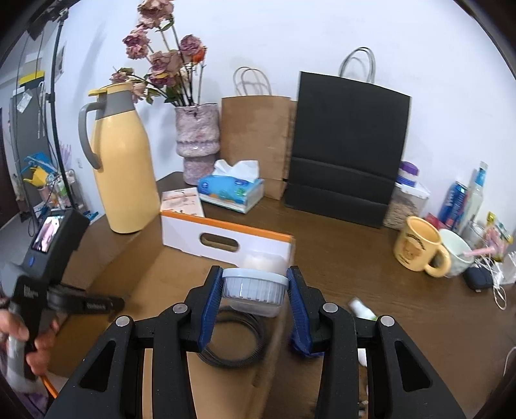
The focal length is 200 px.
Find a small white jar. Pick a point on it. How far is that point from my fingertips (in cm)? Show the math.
Where the fingertips would meet: at (256, 273), depth: about 12.9 cm
Small white jar: at (254, 288), depth: about 9.7 cm
Ahead = object depth - fingertip depth = 9.7 - 12.9 = -3.2 cm
Right of the fingertips: about -0.1 cm
Down from the fingertips: about -0.1 cm
Total distance = sqrt(ahead^2 + right^2 + down^2) = sqrt((-3.2)^2 + (-0.1)^2 + (-0.1)^2) = 3.2 cm
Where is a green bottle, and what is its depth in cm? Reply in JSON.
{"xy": [362, 311], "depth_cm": 21.5}
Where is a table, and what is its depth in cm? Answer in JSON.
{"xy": [403, 309], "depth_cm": 23.0}
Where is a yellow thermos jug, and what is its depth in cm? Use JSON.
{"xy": [124, 161], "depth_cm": 29.9}
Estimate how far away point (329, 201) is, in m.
0.437
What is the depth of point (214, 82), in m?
0.484
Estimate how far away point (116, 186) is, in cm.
31.1
